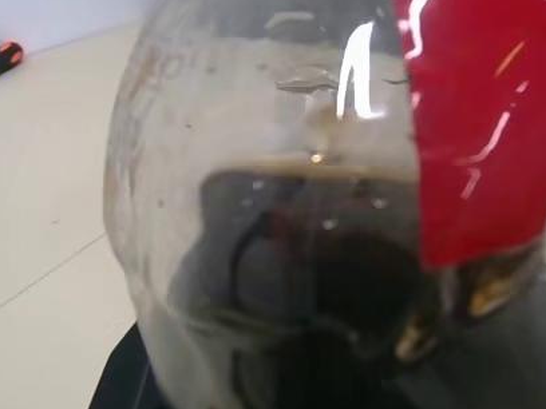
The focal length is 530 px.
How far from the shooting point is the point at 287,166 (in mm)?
170

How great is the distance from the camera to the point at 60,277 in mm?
295

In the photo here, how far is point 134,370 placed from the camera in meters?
0.073

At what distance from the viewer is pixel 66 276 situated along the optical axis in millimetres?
296

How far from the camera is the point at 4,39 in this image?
0.641 metres
